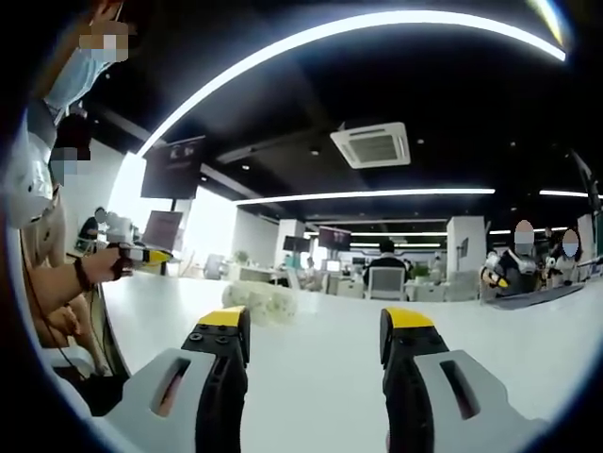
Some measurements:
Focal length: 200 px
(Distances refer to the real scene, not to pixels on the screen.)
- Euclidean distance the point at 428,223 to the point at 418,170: 2.98 m
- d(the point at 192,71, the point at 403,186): 4.48 m
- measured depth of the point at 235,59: 1.63 m
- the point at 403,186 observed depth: 4.12 m
